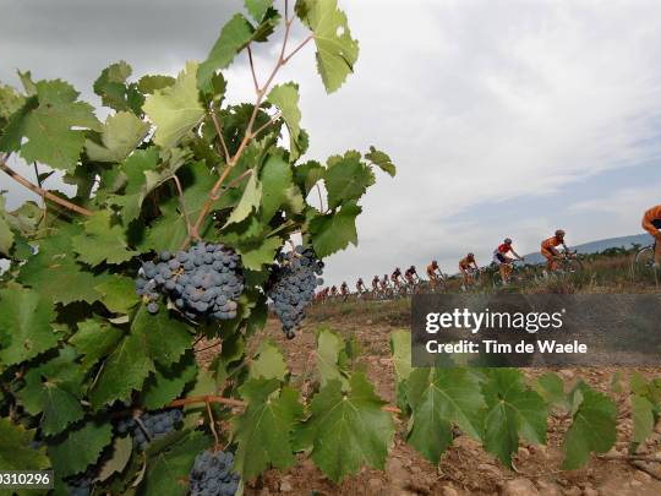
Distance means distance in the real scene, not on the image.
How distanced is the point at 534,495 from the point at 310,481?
4.82ft

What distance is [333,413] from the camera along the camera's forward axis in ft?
5.95

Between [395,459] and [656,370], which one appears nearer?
[395,459]

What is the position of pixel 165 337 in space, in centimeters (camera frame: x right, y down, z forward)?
(-49, 27, 161)

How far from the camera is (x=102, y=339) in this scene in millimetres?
1587

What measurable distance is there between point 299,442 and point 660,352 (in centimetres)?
815

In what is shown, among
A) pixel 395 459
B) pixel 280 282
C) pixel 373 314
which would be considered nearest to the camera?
pixel 280 282

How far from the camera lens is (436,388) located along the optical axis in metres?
1.93

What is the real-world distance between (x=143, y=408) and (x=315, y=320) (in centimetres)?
1646

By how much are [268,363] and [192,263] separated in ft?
2.60

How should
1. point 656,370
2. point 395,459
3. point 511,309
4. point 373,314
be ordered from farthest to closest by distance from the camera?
point 373,314 → point 511,309 → point 656,370 → point 395,459

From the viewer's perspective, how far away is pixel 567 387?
226 inches

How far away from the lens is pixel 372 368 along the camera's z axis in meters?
6.61

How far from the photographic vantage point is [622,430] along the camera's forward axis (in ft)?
15.0

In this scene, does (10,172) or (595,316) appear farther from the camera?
(595,316)

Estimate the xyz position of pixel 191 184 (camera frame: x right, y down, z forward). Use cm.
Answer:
(-43, -20, 168)

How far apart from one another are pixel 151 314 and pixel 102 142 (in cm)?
67

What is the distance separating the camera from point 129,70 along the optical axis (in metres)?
2.15

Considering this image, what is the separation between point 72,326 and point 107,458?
1.57 feet

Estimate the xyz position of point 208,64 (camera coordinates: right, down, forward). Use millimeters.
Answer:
(-338, -510, 1499)

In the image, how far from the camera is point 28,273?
176 cm

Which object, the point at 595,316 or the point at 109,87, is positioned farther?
the point at 595,316

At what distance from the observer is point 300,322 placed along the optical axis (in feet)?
6.73
